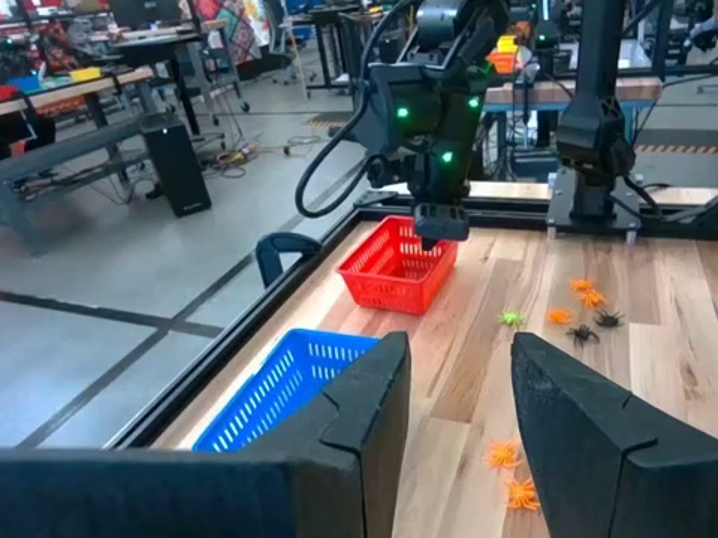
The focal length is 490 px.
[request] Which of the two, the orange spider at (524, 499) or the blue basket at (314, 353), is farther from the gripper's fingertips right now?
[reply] The blue basket
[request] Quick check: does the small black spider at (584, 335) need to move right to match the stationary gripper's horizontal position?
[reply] No
